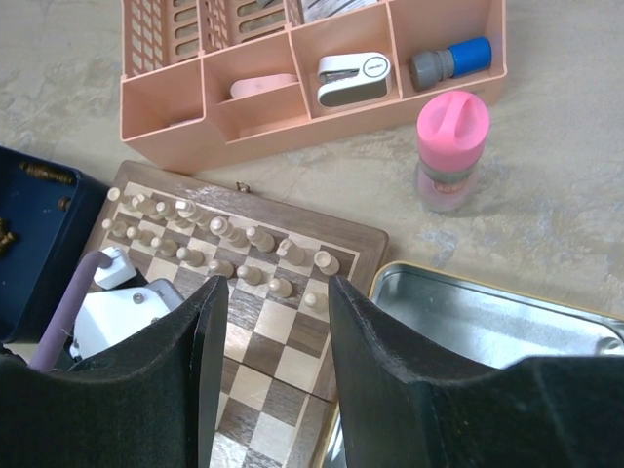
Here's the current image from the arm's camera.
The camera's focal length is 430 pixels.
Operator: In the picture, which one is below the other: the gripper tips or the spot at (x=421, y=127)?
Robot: In the picture, the gripper tips are below the spot at (x=421, y=127).
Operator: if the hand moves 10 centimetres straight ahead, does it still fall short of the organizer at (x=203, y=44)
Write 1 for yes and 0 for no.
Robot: 1
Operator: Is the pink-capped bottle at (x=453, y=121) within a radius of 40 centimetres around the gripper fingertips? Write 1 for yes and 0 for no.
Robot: 1
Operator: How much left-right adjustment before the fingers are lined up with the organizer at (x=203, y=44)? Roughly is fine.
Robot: Roughly 7 centimetres left.
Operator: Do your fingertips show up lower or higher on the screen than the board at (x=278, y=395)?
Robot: The fingertips are higher in the photo.
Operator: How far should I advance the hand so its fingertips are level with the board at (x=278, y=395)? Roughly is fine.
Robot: That'd be 3 centimetres.
